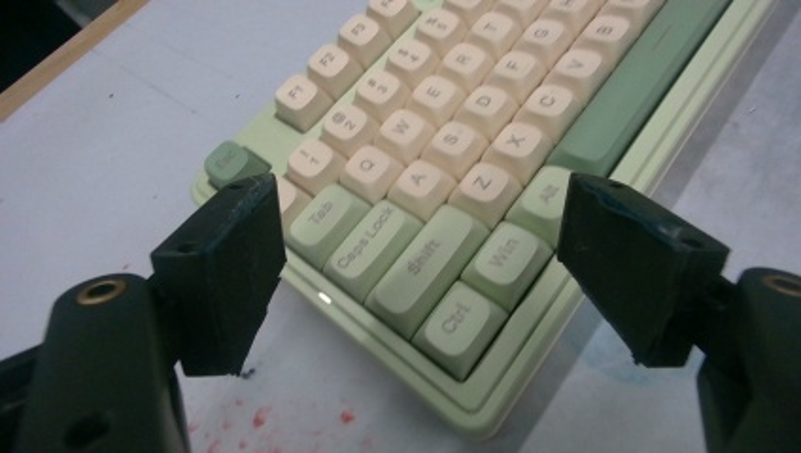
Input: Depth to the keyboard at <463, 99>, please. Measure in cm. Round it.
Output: The camera is 15cm from the keyboard at <463, 99>.
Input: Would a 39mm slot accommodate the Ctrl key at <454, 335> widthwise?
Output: Yes.
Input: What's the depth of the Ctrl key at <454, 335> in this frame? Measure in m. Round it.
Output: Roughly 0.11m from the viewpoint.
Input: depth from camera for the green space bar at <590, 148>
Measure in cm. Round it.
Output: 13cm, roughly.
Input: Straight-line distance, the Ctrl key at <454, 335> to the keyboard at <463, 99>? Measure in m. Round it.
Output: Best guess: 0.09m.
